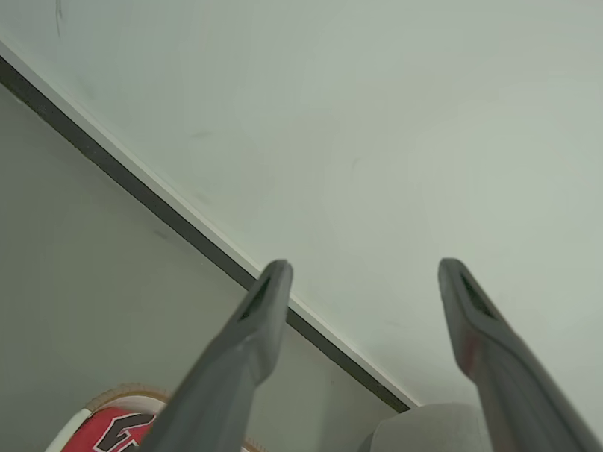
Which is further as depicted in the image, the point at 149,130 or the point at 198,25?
the point at 149,130

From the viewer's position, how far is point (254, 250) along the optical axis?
0.77m

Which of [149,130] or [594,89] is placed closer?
[594,89]

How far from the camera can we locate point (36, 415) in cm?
45.5

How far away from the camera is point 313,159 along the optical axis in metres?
0.65

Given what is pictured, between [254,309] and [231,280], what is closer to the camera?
[254,309]

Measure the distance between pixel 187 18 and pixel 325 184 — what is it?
326 millimetres

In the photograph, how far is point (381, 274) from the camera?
0.74 meters

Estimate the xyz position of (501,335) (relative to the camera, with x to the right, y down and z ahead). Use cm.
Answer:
(4.2, 2.3, 7.1)

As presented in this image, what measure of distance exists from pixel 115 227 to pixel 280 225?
0.938ft

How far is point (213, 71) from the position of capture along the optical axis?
604 mm

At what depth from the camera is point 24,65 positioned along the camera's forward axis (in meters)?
0.65

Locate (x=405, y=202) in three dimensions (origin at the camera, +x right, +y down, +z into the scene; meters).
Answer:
(0.192, -0.044, 0.652)

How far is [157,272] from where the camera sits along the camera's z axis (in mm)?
694

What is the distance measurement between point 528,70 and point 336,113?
29.9 centimetres

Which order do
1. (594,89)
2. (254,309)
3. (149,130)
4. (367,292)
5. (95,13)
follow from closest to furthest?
(254,309) < (594,89) < (95,13) < (149,130) < (367,292)

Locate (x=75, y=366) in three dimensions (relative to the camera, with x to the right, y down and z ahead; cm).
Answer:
(-29.8, 18.7, 51.5)

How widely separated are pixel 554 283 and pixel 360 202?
1.436 ft

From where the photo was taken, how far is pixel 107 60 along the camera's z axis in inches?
24.73

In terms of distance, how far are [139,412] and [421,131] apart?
546mm

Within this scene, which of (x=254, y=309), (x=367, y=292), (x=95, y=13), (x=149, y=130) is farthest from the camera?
(x=367, y=292)

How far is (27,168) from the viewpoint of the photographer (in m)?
0.63

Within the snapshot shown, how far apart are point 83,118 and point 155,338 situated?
0.39m
